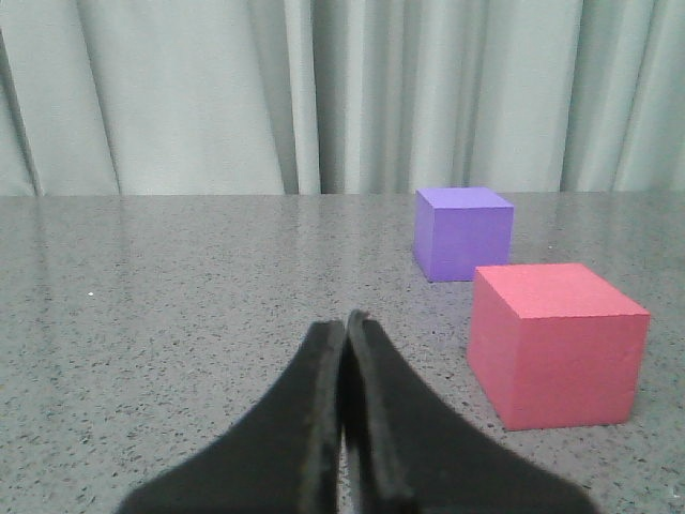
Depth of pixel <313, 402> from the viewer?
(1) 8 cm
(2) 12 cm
(1) 8 cm
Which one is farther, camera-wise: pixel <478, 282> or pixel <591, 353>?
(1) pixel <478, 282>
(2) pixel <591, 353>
(1) pixel <478, 282>
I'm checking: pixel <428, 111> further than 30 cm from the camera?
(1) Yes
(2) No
(1) Yes
